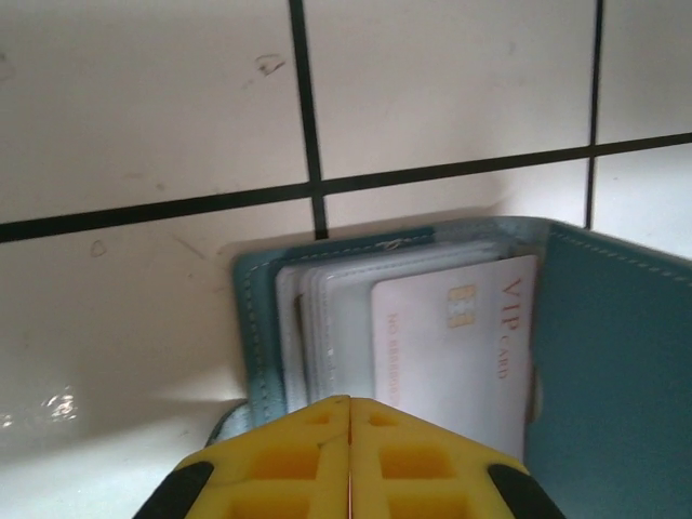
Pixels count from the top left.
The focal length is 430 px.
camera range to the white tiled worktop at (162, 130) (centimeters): 9.3
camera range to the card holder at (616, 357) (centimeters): 10.6
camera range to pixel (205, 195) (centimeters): 9.9
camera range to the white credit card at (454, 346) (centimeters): 12.3
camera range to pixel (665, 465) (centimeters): 9.7
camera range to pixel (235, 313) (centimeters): 10.8
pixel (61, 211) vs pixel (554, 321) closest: pixel (61, 211)
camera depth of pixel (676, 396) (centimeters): 9.4
